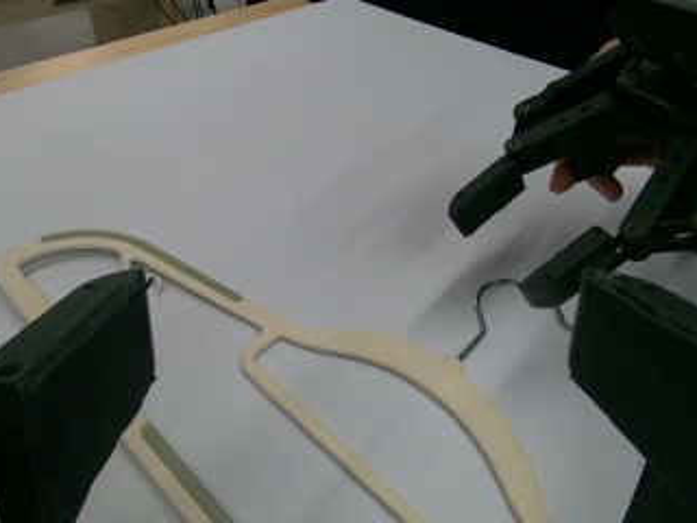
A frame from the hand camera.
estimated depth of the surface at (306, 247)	0.282 m
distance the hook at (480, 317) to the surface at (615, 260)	0.075 m
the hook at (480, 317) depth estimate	0.258 m
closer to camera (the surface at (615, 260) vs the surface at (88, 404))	The surface at (88, 404)
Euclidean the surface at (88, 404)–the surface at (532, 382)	0.211 m
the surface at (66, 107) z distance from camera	0.367 m
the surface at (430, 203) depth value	0.327 m
